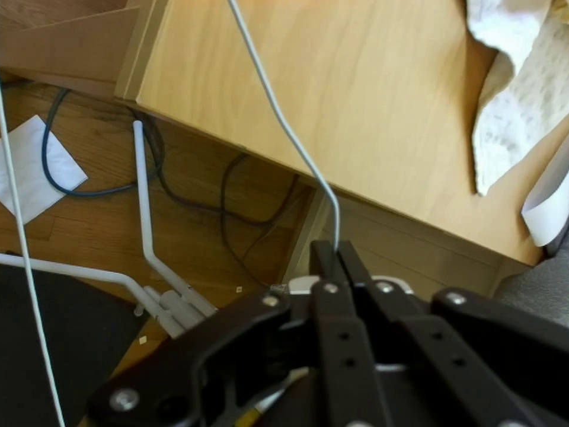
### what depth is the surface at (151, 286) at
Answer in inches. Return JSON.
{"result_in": 43.6}

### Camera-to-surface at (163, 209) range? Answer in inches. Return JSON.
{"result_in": 42.4}

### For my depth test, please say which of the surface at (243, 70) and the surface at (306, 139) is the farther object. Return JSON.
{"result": "surface at (306, 139)"}

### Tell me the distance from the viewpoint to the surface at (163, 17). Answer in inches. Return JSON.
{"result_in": 8.6}

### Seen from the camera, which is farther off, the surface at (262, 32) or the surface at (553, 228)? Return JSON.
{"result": "surface at (553, 228)"}

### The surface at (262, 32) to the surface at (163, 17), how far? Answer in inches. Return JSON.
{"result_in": 2.5}

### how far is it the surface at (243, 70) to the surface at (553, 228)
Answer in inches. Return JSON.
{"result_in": 21.9}

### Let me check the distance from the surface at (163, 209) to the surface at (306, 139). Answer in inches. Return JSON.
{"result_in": 33.0}

